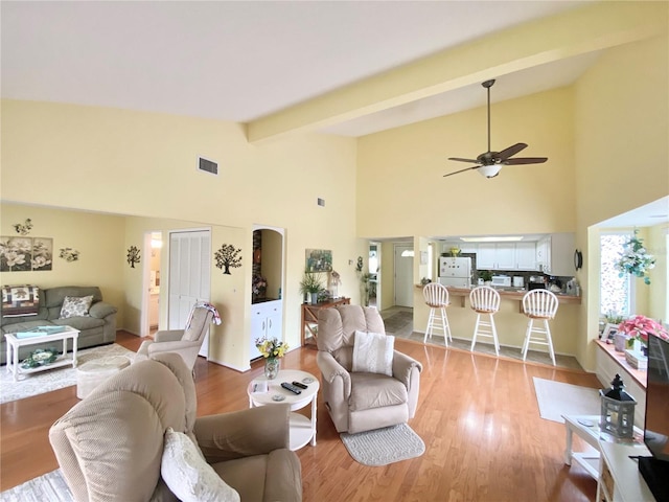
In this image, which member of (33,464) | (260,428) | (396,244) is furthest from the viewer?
(396,244)

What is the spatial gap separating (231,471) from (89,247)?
5.88 m

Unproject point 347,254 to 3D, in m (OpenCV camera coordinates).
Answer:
(0.29, 0.08, 6.28)

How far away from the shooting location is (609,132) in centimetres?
308

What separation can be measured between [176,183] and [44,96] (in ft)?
3.75

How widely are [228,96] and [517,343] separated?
18.9 feet

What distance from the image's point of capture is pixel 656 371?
1.56 metres

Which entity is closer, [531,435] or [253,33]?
[253,33]

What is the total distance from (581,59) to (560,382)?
418cm

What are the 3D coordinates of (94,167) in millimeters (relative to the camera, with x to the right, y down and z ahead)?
(-2145, -743, 2498)

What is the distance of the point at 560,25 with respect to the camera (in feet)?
6.57

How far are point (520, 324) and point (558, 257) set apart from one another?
4.27ft

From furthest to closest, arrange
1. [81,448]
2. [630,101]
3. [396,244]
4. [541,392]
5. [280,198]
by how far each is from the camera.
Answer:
[396,244] → [280,198] → [541,392] → [630,101] → [81,448]

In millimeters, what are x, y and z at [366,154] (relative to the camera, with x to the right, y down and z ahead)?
(730, -2214, 6398)

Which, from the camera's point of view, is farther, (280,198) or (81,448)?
(280,198)

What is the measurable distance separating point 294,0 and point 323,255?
4.15 m

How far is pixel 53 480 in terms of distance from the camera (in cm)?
202

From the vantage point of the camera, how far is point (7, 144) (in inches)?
81.0

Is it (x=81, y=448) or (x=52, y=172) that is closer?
(x=81, y=448)

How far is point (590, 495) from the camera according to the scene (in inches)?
74.9

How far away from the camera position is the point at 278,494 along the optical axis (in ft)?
4.36

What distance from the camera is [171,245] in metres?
4.91

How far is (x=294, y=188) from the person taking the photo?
4.77 meters
